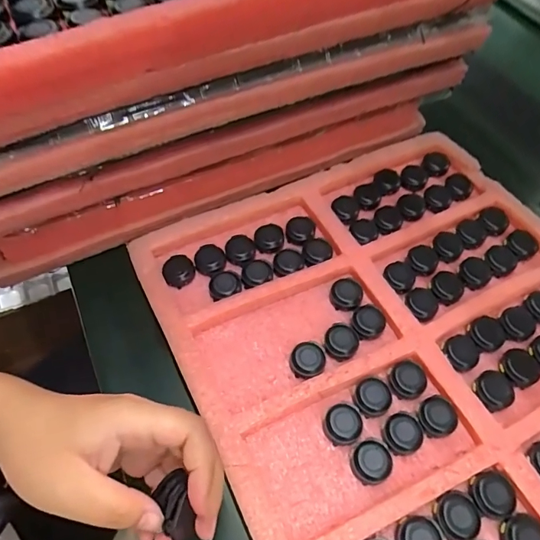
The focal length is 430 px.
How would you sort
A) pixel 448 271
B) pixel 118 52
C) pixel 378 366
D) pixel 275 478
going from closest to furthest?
pixel 118 52, pixel 275 478, pixel 378 366, pixel 448 271

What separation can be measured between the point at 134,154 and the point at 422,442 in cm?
32.1

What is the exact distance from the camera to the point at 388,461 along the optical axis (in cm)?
31.5

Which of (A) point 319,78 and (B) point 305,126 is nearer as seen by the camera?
(A) point 319,78

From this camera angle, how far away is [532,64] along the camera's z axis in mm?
756

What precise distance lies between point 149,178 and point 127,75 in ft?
0.316

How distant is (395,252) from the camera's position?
0.412 metres

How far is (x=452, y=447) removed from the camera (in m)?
0.325

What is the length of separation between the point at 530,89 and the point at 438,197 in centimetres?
52.9

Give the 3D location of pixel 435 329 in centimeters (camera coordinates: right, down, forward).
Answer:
(14.2, 5.1, 36.7)

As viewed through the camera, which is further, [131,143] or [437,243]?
[437,243]

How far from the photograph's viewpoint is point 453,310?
1.234ft

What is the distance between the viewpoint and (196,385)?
0.338 metres

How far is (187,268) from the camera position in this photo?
0.404m

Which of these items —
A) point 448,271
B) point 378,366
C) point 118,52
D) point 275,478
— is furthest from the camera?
point 448,271

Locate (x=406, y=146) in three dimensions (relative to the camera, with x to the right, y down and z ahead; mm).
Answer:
(152, -138, 478)

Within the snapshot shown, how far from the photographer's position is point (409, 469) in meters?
0.322

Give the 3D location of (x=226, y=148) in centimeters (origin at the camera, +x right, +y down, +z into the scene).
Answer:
(-4.0, -11.0, 38.9)

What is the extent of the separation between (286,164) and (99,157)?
0.190m

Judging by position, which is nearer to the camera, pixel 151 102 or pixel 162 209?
pixel 151 102

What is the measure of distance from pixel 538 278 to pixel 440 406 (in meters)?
0.163

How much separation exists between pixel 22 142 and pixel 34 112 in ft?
0.106

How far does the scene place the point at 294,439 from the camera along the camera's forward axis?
33.1 centimetres
